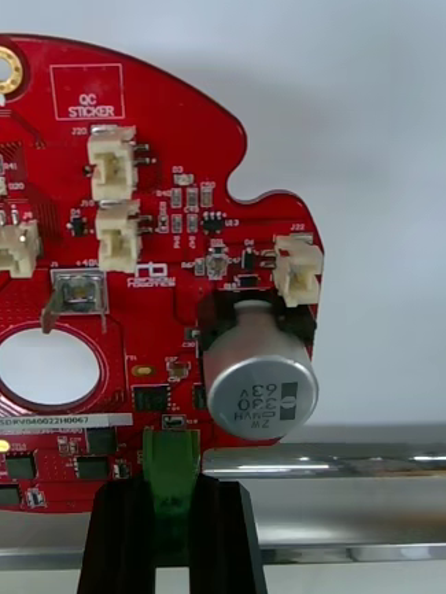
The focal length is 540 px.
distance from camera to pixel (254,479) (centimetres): 18.6
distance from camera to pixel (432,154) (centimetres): 13.4
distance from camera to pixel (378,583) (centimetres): 27.1
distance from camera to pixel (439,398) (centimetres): 19.1
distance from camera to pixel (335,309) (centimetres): 16.0
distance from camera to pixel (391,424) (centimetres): 19.5
